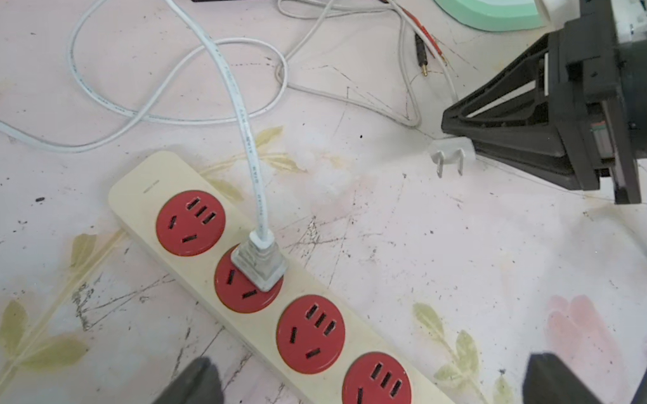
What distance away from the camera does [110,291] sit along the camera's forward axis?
271mm

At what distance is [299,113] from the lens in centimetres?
33.3

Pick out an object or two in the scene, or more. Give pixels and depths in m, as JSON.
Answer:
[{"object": "white plug", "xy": [259, 263], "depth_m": 0.230}]

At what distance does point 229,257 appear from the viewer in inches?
10.00

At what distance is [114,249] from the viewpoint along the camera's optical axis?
281 mm

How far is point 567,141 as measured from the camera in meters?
0.196

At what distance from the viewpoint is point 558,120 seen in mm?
187

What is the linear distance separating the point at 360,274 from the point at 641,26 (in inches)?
8.49

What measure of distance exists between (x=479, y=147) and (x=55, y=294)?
0.845 ft

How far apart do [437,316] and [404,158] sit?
0.364 ft

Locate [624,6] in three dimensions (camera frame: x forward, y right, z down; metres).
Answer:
(0.210, 0.170, -0.103)

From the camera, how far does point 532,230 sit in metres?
0.318

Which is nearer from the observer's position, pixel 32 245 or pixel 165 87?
pixel 32 245

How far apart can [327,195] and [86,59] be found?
202 mm

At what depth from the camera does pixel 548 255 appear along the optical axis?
12.25 inches

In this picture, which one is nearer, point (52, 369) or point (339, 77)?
point (52, 369)

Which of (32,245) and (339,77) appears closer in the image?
(32,245)

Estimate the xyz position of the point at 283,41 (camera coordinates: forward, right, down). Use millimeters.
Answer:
(359, -33, -130)
